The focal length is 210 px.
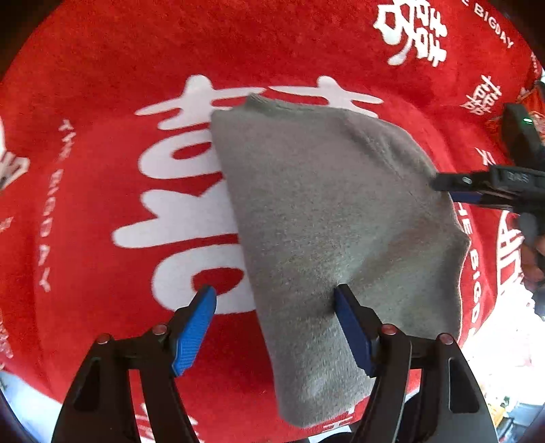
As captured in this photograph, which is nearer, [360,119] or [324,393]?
[324,393]

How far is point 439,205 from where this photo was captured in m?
0.17

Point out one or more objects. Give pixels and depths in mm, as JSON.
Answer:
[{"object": "small grey knit garment", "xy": [327, 218], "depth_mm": 153}]

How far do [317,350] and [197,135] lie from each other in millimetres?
243

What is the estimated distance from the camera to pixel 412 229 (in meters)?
0.16

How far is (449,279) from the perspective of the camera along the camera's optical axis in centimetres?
14.6

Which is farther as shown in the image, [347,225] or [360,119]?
[360,119]

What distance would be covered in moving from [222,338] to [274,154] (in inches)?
6.69

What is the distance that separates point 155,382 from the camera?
0.05m

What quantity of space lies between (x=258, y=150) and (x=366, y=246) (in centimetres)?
12.6

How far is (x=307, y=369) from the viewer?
0.355ft

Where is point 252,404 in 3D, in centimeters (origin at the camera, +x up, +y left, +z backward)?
(-16.4, 1.8, -14.4)

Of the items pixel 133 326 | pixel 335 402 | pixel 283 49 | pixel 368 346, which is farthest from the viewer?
pixel 283 49

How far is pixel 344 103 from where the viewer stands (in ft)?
0.87

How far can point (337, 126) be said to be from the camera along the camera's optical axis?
0.21 metres

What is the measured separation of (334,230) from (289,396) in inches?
4.75

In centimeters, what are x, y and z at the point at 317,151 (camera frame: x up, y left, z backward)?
(7.3, -4.3, -18.8)

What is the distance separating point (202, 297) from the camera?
0.10 metres
